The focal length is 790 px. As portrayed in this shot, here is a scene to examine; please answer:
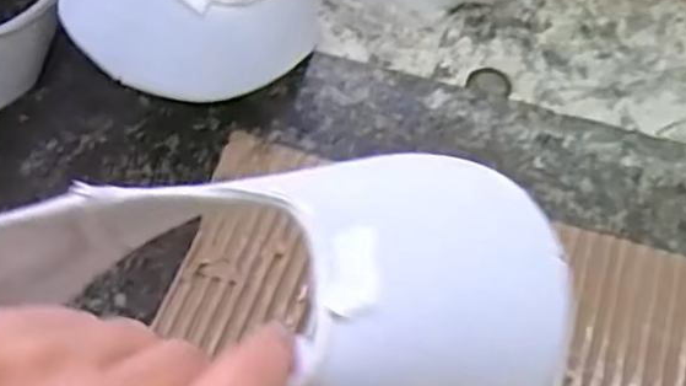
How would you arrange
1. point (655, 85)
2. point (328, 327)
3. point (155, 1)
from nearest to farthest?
1. point (328, 327)
2. point (155, 1)
3. point (655, 85)

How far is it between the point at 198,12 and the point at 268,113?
6.4 centimetres

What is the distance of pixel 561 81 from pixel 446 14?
0.259 ft

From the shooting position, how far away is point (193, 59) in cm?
39.7

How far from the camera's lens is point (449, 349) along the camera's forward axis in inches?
8.45

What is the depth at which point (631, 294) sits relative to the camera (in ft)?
1.15

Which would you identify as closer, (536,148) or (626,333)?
(626,333)

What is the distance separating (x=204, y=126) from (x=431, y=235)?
22.5 centimetres

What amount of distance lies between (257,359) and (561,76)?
12.14 inches

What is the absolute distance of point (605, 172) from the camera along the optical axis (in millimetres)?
390

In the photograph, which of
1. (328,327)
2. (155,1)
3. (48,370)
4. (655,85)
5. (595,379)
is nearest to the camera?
(48,370)

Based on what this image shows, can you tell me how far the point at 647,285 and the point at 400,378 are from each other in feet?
0.61

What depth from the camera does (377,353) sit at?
209 mm

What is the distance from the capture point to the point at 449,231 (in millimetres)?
229

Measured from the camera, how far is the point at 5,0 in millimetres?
480

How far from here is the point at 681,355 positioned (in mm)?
337

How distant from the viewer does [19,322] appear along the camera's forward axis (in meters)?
0.18

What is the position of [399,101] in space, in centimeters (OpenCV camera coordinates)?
(3.0, -4.9, 42.1)

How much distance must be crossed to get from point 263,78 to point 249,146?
4.0 centimetres

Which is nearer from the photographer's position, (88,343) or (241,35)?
(88,343)

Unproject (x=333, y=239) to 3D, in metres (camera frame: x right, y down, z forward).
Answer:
(-0.003, 0.013, 0.226)

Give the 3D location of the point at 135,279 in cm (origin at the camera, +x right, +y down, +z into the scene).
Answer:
(-9.9, 4.1, 37.8)
